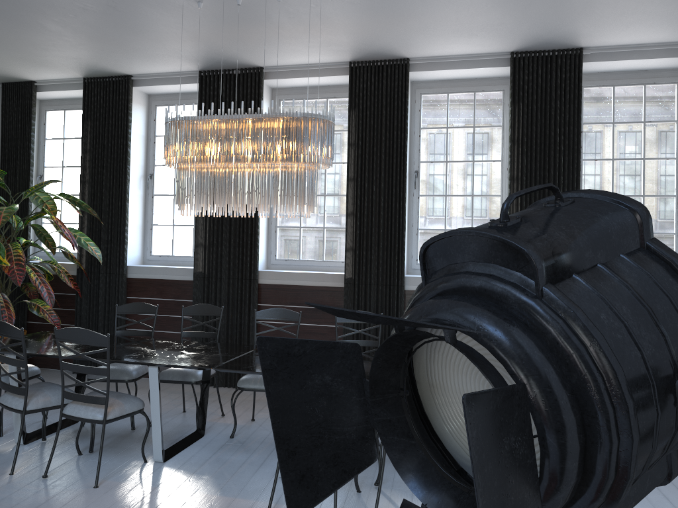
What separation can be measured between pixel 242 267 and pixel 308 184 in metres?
2.34

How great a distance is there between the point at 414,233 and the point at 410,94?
4.70 ft

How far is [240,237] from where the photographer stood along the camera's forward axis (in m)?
6.02

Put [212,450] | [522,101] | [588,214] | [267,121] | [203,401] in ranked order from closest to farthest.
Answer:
[588,214], [267,121], [212,450], [203,401], [522,101]

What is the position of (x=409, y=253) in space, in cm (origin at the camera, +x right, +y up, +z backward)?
(72, -23, -600)

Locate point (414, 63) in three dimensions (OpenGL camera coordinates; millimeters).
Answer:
(730, 1621, -5702)

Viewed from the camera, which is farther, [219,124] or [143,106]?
[143,106]

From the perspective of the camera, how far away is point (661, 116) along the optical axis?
5.44m

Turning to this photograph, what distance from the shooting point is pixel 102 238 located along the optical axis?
254 inches

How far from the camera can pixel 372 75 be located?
18.7 feet

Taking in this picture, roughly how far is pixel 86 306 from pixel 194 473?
3382 millimetres

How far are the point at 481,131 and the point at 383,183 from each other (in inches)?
45.3

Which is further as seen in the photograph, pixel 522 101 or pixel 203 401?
pixel 522 101

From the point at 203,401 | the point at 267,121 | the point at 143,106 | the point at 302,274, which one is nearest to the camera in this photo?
the point at 267,121

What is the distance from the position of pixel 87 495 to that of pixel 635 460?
363 cm

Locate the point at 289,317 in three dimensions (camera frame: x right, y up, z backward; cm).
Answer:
(-42, -73, -492)

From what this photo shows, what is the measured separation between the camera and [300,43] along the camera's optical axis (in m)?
5.30

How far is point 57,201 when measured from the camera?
717cm

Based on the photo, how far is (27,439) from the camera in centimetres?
426

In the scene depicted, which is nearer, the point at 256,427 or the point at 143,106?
the point at 256,427

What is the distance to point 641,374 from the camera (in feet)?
1.79

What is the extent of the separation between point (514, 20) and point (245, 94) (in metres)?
2.76

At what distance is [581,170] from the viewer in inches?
220
